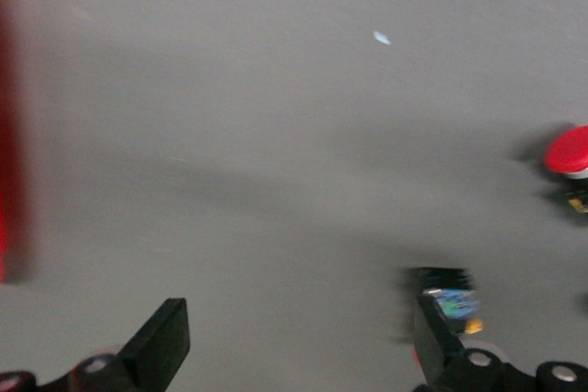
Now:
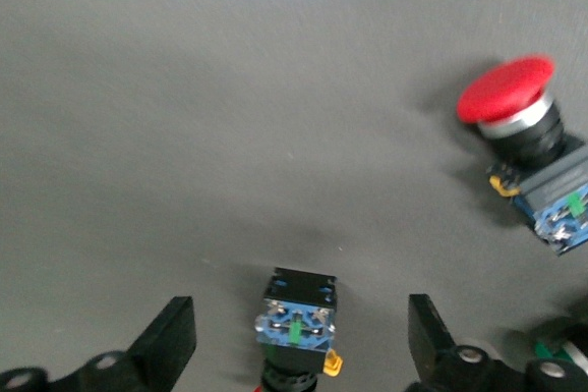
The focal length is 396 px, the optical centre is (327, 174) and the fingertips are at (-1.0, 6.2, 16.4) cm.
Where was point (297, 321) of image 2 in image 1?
[451, 300]
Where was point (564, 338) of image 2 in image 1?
out of view
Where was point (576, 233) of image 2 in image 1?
out of view
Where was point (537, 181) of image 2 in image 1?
out of view
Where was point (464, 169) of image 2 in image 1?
[549, 193]
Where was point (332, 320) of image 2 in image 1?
[475, 296]
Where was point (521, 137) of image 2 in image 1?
out of view
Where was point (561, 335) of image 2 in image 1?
out of view
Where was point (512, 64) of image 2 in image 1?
[583, 131]
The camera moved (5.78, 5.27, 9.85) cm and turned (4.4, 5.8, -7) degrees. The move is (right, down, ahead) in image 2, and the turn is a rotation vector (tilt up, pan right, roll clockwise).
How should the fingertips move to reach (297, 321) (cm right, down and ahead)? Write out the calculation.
In image 1: (451, 300)
Lens distortion: small
Without the rotation = (451, 300) rotated by (-4.4, -5.8, 7) degrees = (393, 343)
Disparity in x = 393 - 297 = 96 px
Pixels from centre = 393 - 327 = 66 px
Depth = (focal length * move right - pixels from centre * move ahead) / disparity = (396 * 5.78 - 66 * 9.85) / 96 = (2288.88 - 650.1) / 96 = 1638.78 / 96 = 17.1 cm
Right of the camera = (x - centre x) * depth / focal length = (297 - 327) * 17.1 / 396 = -1.3 cm
Down from the camera = (y - centre y) * depth / focal length = (321 - 174) * 17.1 / 396 = 6.3 cm
Offset = (right, down, depth) - fingertips = (-1.3, 6.3, 17.1) - (-1.0, 6.2, 16.4) = (-0.3, 0.1, 0.7) cm
Between the fingers? maybe
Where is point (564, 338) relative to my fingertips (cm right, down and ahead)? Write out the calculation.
In image 1: out of view, so can't triangulate
Estimated depth ~ 19.6 cm
Right of the camera ~ 11.9 cm
Down from the camera ~ 8.2 cm
Offset = (right, down, depth) - fingertips = (11.9, 8.2, 19.6) - (-1.0, 6.2, 16.4) = (12.9, 2.0, 3.2) cm
Between the fingers? no
